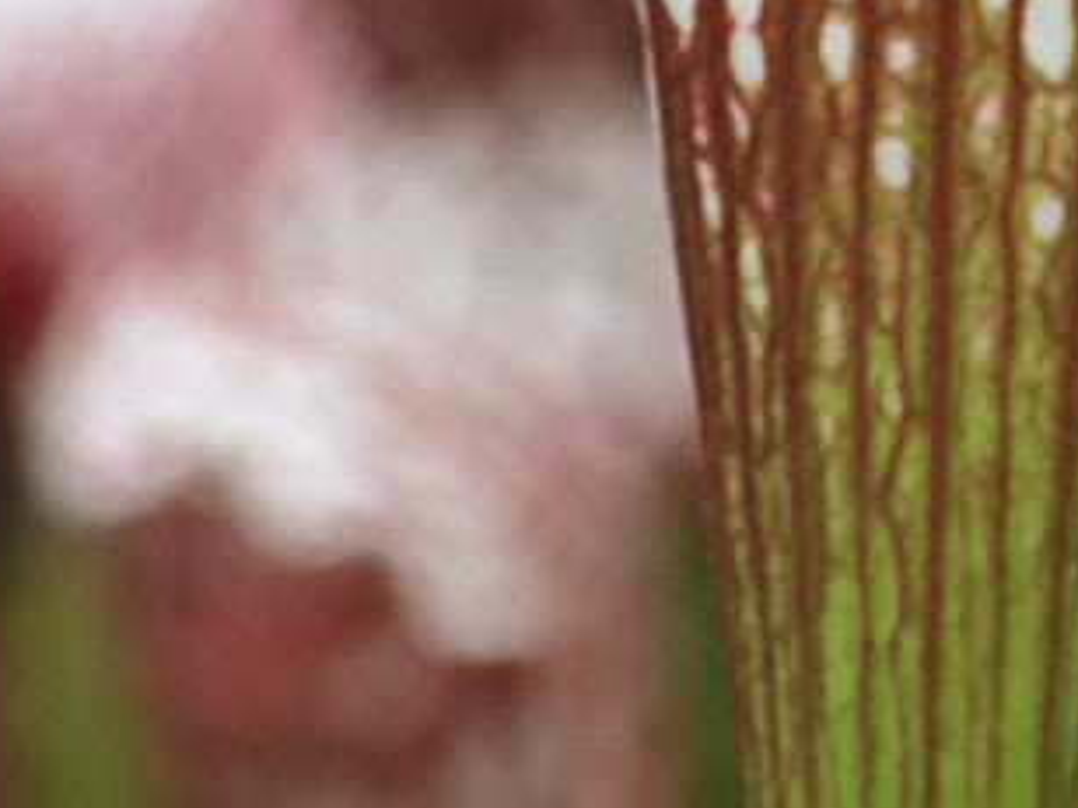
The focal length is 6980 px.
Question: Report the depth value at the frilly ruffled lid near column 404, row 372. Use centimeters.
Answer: 51.7

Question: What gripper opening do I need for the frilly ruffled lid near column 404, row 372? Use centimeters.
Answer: 4.8

